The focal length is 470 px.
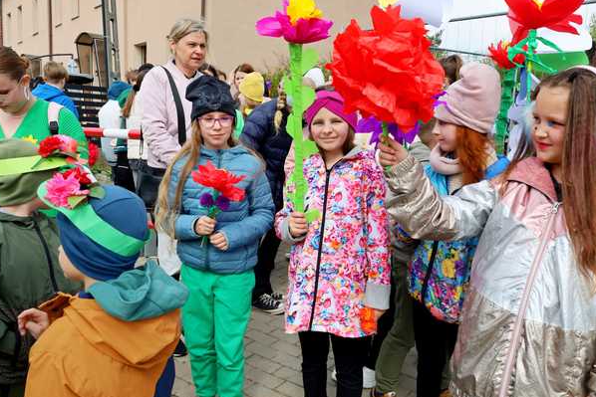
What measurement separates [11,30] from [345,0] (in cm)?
2235

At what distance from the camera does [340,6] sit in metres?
13.5

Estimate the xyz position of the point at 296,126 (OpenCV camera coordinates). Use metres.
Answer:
(-0.01, -0.29, 1.93)

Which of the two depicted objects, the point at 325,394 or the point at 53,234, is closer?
the point at 53,234

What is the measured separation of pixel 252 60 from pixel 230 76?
6.46 meters

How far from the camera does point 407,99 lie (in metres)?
1.49

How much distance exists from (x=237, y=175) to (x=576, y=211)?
5.40 ft

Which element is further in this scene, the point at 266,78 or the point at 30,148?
the point at 266,78

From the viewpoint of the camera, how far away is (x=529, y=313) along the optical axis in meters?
1.42

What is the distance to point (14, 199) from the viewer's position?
6.40 feet

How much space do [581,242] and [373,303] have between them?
3.38 ft

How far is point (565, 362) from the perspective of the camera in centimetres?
139

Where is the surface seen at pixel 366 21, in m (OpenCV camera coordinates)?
(2.01, -5.21, 13.95)

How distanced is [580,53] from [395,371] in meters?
1.95

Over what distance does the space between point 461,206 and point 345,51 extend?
2.26 ft

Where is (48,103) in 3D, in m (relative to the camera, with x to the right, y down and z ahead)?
(-1.52, -0.58, 2.92)

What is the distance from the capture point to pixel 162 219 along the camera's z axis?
102 inches

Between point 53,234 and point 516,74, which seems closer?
point 53,234

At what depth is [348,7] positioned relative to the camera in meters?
13.6

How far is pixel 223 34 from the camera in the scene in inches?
447

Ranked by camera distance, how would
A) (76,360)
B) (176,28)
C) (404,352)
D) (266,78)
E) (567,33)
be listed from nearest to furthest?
(76,360) → (567,33) → (404,352) → (176,28) → (266,78)

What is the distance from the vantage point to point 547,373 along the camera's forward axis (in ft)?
4.62

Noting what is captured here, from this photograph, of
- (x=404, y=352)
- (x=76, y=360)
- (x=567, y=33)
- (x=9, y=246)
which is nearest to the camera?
(x=76, y=360)
